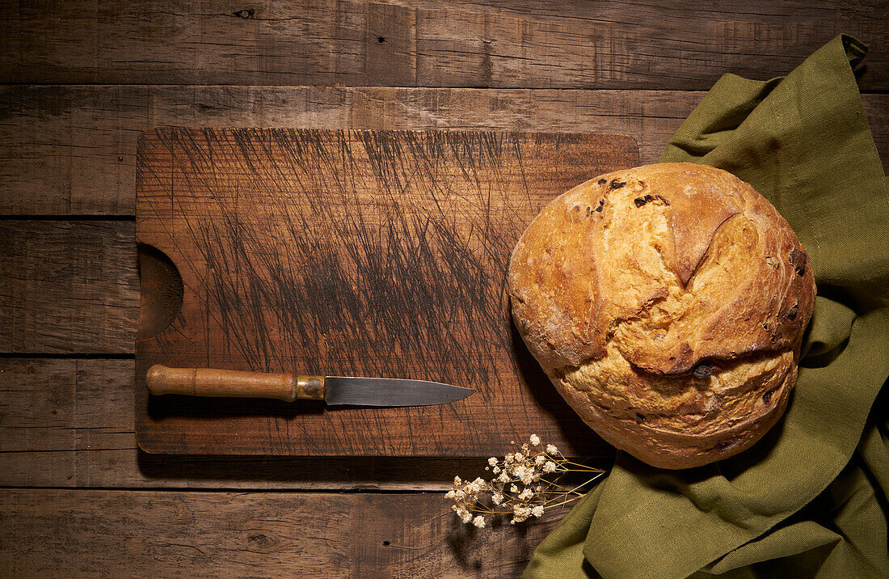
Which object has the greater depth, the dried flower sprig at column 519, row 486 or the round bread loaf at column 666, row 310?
The dried flower sprig.
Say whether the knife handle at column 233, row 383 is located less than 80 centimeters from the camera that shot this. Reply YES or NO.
YES.
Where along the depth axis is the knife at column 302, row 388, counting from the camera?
42.2 centimeters.
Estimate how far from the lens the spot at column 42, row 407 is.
46.7 centimeters.
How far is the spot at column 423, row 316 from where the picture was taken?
44.3 centimeters.
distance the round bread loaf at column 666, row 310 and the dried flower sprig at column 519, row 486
19.6 centimeters.
